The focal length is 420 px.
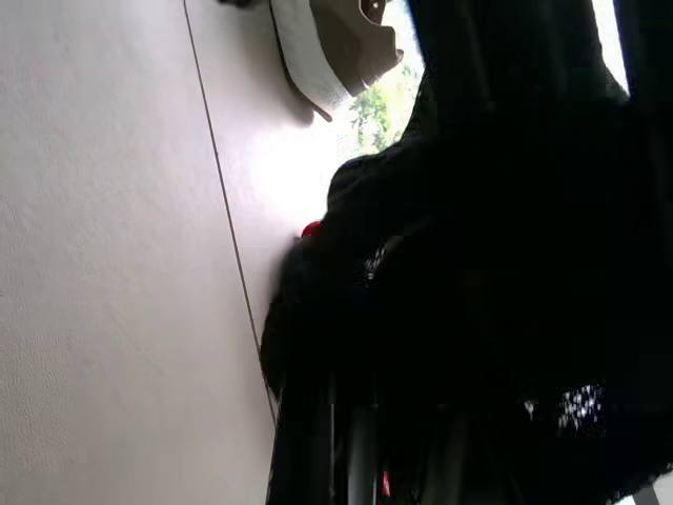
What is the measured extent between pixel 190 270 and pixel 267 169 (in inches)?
5.11

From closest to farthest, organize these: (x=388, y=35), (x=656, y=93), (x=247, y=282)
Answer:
1. (x=656, y=93)
2. (x=247, y=282)
3. (x=388, y=35)

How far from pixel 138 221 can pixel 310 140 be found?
251 millimetres

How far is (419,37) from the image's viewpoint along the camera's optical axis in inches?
2.48

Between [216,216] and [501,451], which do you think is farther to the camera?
[216,216]

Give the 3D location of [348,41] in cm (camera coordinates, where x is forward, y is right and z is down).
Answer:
(38.8, 1.7, -19.8)

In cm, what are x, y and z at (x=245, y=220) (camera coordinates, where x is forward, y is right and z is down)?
(25.2, -5.2, -1.9)

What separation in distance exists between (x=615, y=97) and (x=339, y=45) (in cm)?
38.5

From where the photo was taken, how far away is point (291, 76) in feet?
1.308

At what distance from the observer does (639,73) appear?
43mm

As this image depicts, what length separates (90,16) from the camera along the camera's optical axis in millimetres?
176

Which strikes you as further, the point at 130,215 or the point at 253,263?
the point at 253,263

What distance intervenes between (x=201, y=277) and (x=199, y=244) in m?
0.017

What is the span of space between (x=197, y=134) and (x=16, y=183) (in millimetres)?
112

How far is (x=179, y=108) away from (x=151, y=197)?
0.211 ft

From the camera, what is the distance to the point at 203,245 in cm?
20.6

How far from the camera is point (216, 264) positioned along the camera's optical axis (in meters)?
0.212

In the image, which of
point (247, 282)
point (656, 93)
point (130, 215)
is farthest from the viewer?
point (247, 282)

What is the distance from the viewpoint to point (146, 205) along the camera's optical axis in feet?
0.580

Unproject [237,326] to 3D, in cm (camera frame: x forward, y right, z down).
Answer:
(21.5, -4.8, 3.9)

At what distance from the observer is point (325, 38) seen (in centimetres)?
39.3

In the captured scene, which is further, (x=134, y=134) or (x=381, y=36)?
(x=381, y=36)

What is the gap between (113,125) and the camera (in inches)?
6.74
